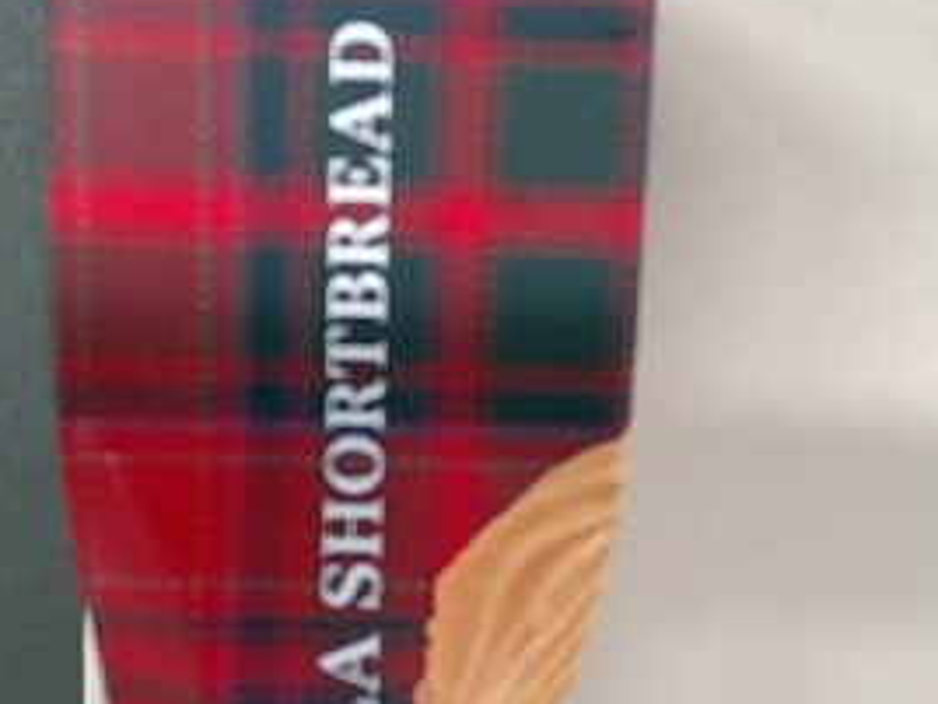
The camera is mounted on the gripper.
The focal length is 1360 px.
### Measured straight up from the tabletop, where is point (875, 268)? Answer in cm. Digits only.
0.0

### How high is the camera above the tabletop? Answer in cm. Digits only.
22.0

